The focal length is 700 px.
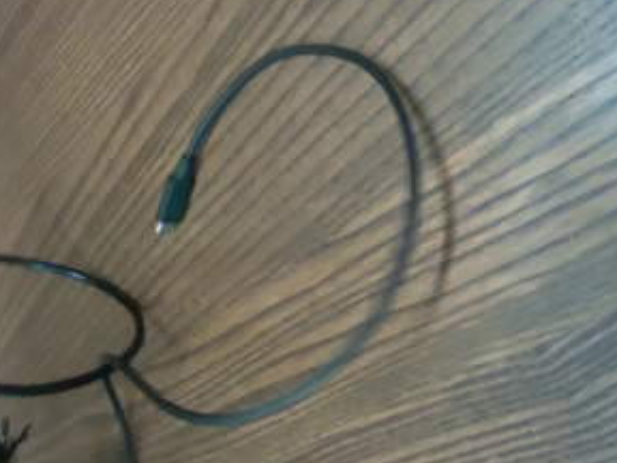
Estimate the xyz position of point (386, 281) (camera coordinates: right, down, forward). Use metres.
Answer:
(0.031, 0.019, 0.272)

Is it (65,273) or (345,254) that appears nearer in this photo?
(345,254)

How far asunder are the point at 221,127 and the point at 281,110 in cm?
3.6

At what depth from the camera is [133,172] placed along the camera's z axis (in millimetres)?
358

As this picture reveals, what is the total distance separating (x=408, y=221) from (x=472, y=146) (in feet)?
0.127

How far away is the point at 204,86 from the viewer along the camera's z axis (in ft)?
1.045

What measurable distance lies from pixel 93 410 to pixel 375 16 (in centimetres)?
27.7

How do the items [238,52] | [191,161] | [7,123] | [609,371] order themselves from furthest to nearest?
[7,123] → [191,161] → [238,52] → [609,371]

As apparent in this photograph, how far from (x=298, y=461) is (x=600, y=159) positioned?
18.7cm

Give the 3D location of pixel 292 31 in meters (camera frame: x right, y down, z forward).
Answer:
(-0.006, -0.083, 0.284)

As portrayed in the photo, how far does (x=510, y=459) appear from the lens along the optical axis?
250 mm

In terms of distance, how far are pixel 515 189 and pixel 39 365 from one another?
0.322 metres

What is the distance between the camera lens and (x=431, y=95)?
0.249 metres

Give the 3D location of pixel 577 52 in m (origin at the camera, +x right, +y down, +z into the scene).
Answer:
(0.086, -0.057, 0.214)

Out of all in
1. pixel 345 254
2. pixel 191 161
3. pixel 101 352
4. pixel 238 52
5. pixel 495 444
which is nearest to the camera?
pixel 495 444

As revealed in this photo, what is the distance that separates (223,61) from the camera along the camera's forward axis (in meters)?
0.309

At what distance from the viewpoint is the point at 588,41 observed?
0.695 feet

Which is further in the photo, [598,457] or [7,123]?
[7,123]

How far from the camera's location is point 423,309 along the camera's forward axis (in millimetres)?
263

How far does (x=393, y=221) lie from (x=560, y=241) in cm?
6.5

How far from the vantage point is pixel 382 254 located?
0.891ft

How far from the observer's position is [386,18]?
0.255 m
